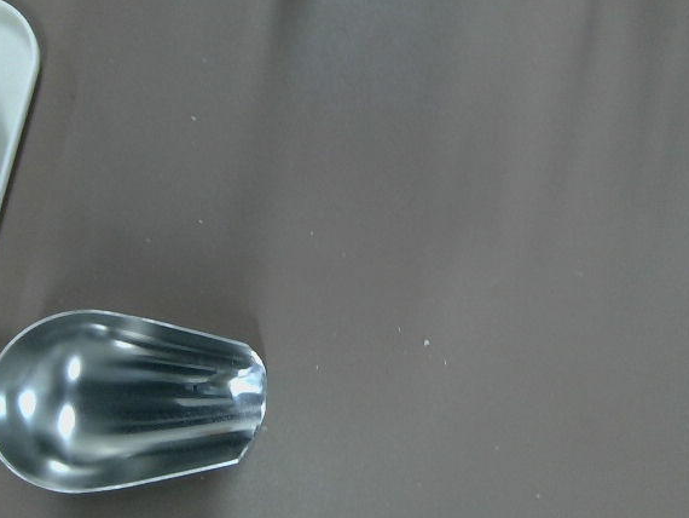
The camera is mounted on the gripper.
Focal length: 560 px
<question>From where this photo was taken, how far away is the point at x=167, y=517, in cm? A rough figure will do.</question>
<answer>34 cm</answer>
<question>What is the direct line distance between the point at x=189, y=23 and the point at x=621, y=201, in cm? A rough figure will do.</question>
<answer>30 cm</answer>
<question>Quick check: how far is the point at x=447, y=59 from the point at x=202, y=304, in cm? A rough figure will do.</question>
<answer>22 cm</answer>
